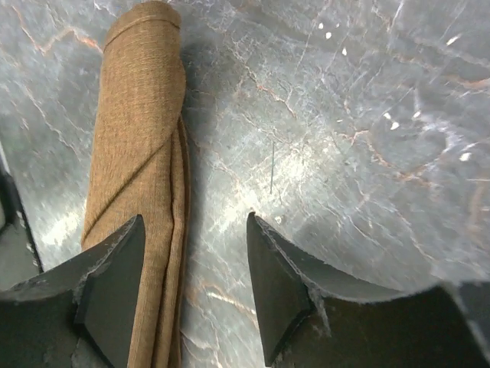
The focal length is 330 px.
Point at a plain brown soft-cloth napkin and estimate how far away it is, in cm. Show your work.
Pixel: (138, 172)
Edge pixels: (90, 181), (188, 187)
Apparent size = √((188 - 90)² + (187 - 181)²) = 98 px
Real size ≈ 6.5 cm
Distance = focal length × real size / apparent size = 330 × 6.5 / 98 = 21.9 cm
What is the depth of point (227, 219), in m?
0.205
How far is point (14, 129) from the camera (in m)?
0.339
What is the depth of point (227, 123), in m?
0.209
